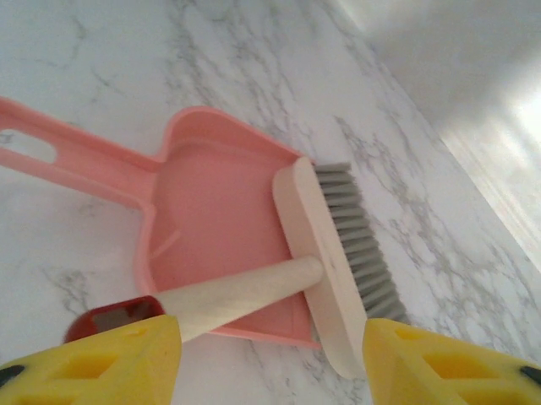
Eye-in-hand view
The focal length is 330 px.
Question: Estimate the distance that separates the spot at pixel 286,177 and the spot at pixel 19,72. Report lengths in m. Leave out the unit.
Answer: 0.172

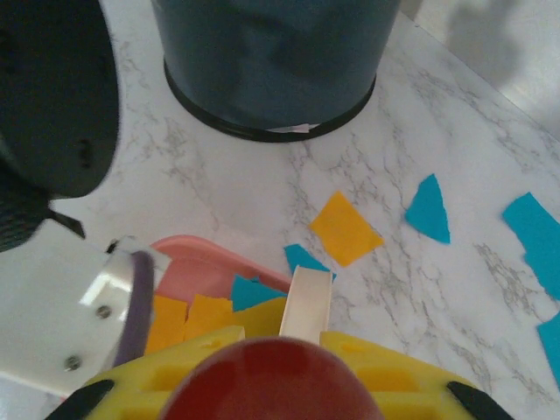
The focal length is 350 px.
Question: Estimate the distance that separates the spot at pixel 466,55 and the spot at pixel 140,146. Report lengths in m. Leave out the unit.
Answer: 0.376

